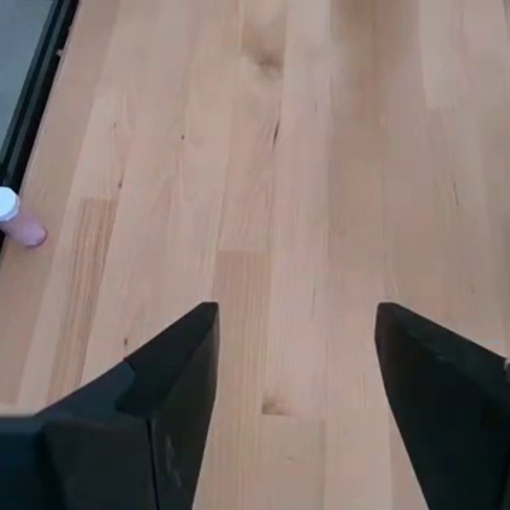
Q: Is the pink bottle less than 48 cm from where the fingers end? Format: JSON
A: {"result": true}
